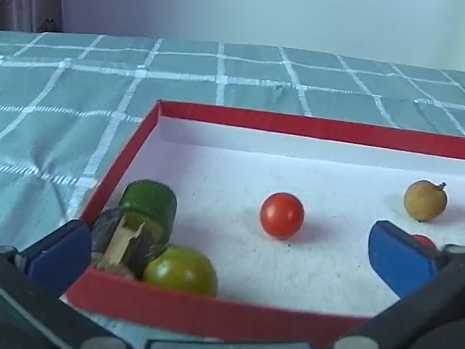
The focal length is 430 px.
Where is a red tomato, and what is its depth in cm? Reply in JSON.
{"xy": [282, 215], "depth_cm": 23.8}
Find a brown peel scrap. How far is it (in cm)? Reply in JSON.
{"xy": [122, 242], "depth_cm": 18.8}
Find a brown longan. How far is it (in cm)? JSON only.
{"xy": [425, 200], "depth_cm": 26.2}
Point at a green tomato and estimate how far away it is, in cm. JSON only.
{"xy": [182, 271], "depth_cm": 17.7}
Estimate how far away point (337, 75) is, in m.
0.546
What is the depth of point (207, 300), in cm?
16.4
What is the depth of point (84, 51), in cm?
54.1
